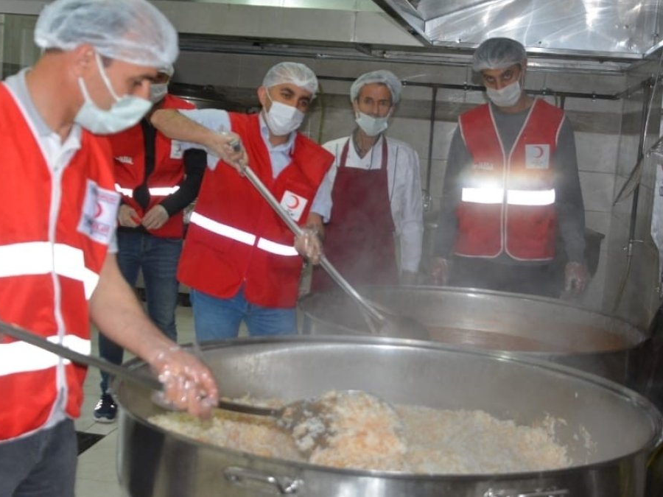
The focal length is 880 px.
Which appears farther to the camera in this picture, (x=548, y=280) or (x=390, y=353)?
(x=548, y=280)

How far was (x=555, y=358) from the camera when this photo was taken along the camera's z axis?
200 cm

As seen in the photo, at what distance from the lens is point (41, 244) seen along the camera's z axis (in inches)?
53.9

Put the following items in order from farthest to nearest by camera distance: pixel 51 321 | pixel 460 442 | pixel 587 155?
pixel 587 155 > pixel 460 442 > pixel 51 321

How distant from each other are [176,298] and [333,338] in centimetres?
156

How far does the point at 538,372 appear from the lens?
1.95 metres

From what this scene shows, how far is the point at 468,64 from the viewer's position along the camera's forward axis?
4.89 meters

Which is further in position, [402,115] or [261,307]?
[402,115]

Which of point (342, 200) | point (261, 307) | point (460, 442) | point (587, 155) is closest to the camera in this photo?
point (460, 442)

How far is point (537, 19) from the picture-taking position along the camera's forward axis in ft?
11.0

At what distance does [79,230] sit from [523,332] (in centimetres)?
169

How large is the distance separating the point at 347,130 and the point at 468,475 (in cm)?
440

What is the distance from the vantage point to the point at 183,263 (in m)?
2.84

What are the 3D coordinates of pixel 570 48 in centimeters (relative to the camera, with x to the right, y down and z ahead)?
(90, -75, 331)

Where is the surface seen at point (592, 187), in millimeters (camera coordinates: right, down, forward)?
(1589, -372, 5348)

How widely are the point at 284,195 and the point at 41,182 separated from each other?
1.47m

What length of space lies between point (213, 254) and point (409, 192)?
1.12m

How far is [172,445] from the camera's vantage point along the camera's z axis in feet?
4.48

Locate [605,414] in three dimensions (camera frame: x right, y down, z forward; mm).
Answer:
(564, 342, 1812)

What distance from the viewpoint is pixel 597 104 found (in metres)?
5.28

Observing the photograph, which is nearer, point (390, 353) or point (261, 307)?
point (390, 353)

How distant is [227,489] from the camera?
131cm

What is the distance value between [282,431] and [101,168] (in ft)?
2.08
